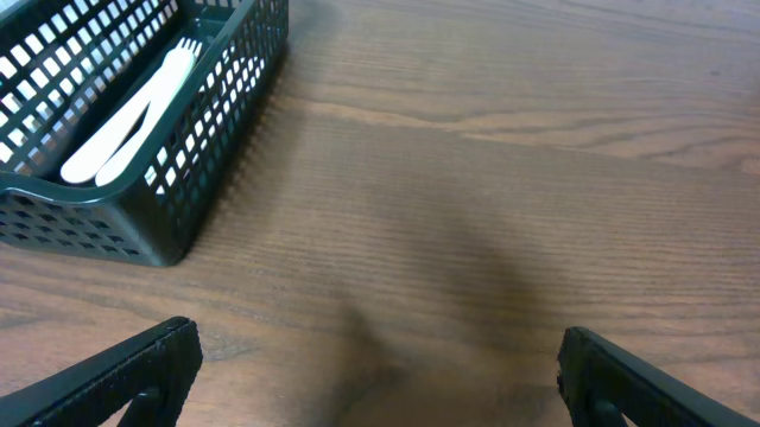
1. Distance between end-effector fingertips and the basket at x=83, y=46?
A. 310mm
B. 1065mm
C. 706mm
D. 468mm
A
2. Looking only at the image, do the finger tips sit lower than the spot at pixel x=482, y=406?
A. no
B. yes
A
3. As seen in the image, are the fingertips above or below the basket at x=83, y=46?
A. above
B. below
B
